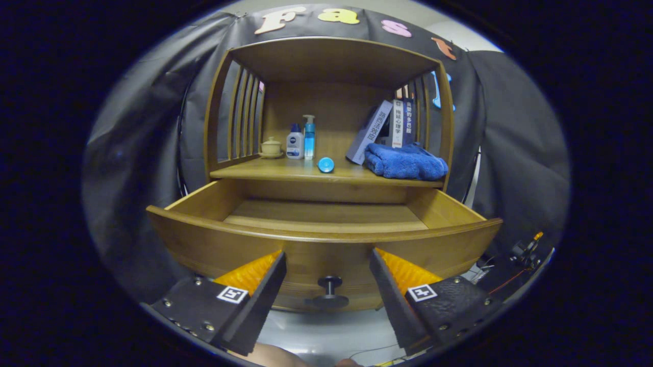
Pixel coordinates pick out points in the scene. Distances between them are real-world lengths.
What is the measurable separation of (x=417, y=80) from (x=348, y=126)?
35.3cm

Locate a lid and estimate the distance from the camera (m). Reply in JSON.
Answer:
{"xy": [271, 142], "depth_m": 0.542}

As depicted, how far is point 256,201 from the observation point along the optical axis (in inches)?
18.14

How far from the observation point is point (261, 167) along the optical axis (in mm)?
380

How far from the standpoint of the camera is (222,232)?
0.131 m

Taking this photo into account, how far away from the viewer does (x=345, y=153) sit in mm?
667

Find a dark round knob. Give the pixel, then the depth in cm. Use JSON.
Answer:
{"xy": [329, 282], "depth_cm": 14.1}

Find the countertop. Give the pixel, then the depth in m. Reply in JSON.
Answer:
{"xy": [285, 172], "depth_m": 0.338}

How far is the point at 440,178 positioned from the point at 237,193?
0.515 m

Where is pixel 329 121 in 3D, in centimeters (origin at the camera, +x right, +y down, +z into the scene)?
(-0.5, -32.0, 62.0)

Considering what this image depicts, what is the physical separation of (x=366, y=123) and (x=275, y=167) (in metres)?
0.378

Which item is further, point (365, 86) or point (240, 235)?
point (365, 86)

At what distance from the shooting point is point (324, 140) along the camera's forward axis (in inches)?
25.40

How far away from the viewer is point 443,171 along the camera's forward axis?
307 millimetres

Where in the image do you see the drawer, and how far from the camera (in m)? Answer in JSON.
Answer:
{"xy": [326, 240], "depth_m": 0.136}

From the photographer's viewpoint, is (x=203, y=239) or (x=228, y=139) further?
(x=228, y=139)

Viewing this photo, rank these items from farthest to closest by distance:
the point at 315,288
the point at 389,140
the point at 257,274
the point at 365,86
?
the point at 365,86 > the point at 389,140 > the point at 315,288 > the point at 257,274

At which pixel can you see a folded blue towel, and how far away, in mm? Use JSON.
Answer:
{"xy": [405, 161], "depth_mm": 315}

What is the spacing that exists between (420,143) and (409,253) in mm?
412

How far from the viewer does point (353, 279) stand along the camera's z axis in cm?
15.2

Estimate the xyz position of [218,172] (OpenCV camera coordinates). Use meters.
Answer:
(-0.256, -0.048, 0.317)

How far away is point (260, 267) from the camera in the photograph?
0.353ft

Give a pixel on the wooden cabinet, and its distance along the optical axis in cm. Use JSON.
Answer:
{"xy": [326, 66], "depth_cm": 40.6}
